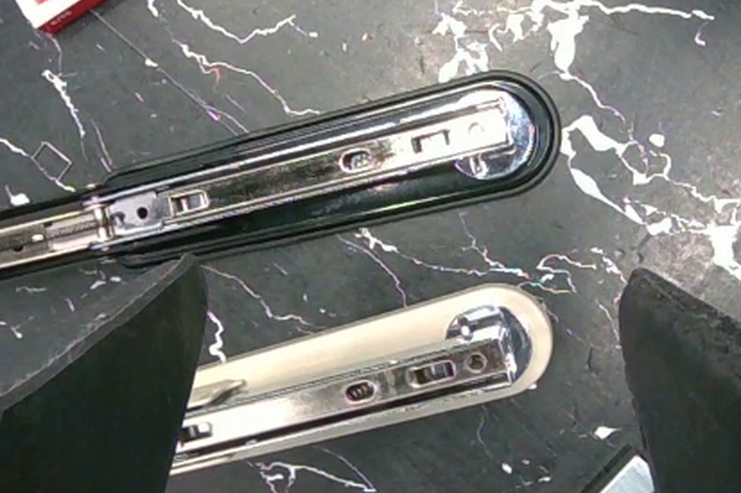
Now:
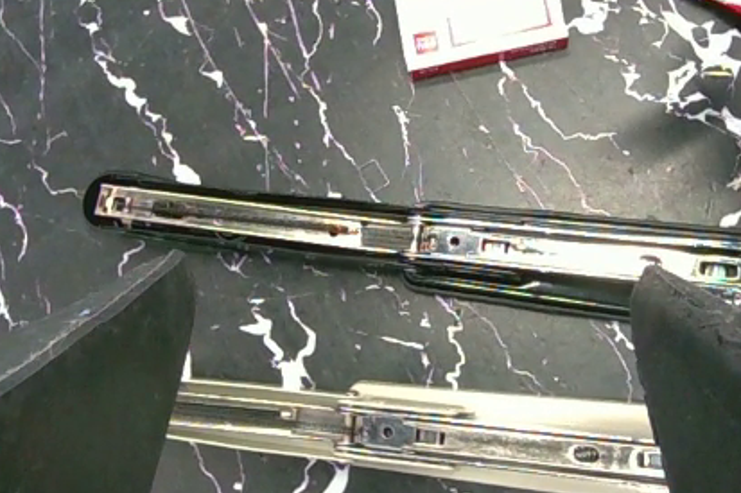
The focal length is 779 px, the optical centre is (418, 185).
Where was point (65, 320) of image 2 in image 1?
on the gripper
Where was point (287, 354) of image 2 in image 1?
hidden
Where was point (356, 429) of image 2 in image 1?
hidden
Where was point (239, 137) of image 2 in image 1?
out of view
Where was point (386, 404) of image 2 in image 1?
hidden
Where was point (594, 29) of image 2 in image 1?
out of view
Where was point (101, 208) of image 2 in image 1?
out of view
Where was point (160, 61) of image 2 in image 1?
out of view
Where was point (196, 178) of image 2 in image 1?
out of view
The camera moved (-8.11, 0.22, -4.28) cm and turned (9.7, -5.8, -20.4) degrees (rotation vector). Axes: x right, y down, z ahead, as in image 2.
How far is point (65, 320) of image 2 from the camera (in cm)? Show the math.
In image 1: it moves with the camera, so can't triangulate
Depth ≈ 11.0 cm
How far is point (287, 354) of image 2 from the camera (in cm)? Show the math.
In image 1: hidden, so can't triangulate
Depth ≈ 32.2 cm
